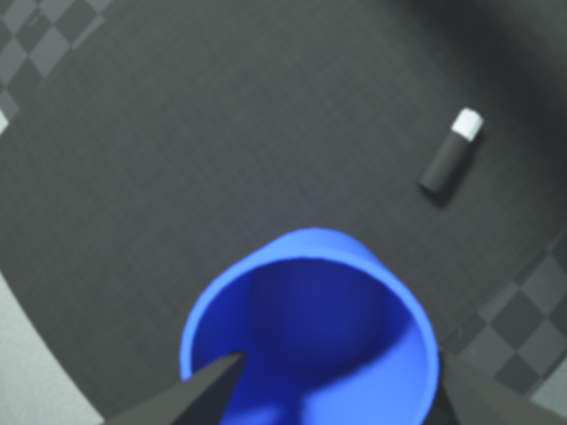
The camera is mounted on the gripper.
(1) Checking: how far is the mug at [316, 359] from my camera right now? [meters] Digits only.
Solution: 0.221
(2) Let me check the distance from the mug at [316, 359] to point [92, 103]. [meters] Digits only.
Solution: 0.209
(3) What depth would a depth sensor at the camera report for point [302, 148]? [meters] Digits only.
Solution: 0.225
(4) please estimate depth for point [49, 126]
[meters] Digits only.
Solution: 0.243
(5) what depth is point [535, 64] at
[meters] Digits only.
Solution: 0.208
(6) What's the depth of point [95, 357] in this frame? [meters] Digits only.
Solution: 0.241
